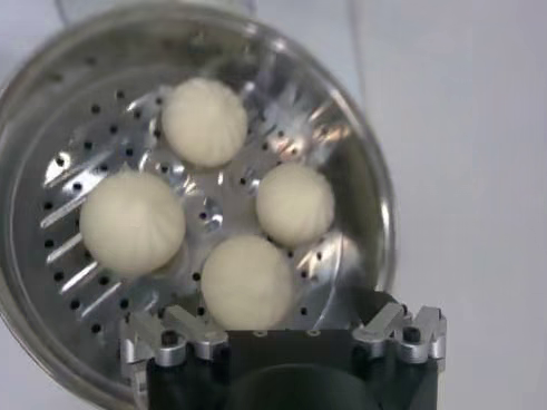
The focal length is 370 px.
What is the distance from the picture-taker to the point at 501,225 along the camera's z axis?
521mm

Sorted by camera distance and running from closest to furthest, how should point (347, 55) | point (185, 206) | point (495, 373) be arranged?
1. point (185, 206)
2. point (495, 373)
3. point (347, 55)

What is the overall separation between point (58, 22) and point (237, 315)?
17.68 inches

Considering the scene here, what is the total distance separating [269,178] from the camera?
32.6cm

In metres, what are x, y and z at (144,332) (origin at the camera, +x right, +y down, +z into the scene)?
(-0.057, 0.056, 0.159)

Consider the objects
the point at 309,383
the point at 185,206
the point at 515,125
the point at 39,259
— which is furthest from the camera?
the point at 515,125

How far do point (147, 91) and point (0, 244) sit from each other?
0.568ft

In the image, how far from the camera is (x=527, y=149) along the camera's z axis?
529 millimetres

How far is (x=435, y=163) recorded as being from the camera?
54.4 cm

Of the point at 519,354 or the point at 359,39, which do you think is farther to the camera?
the point at 359,39

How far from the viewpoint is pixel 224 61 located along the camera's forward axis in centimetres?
33.9

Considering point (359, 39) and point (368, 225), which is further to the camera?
point (359, 39)

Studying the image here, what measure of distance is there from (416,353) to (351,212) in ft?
0.636

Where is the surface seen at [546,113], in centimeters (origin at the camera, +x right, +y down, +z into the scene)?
(39.0, -13.1, 53.5)

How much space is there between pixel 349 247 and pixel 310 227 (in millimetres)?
46

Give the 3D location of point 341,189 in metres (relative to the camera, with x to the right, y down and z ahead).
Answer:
(0.063, -0.014, 0.344)

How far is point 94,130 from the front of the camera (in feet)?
0.981

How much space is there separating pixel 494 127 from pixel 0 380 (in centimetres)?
67.2

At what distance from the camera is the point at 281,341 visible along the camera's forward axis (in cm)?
15.6

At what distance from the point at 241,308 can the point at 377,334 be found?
129mm

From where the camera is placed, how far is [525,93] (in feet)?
1.758

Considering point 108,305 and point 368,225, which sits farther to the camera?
point 368,225

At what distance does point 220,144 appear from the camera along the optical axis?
0.997ft
